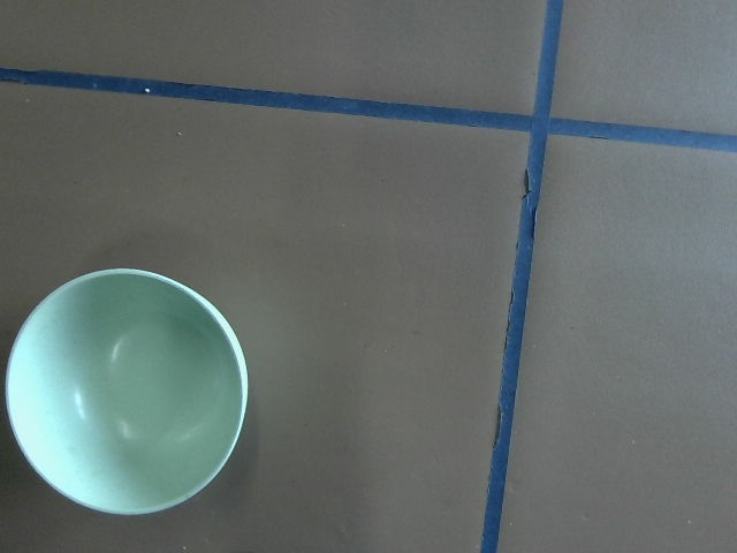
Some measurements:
depth reading for the point at (x=541, y=227): 13.2 in
lens-to-point at (x=113, y=207) distance: 13.7 in
the point at (x=411, y=95) camera range: 13.2 in
depth reading for the point at (x=136, y=470): 12.5 in
the point at (x=548, y=252) distance from viewpoint: 13.2 in
the point at (x=112, y=370) distance from lens: 13.2 in
estimated depth of the point at (x=378, y=373): 13.5 in
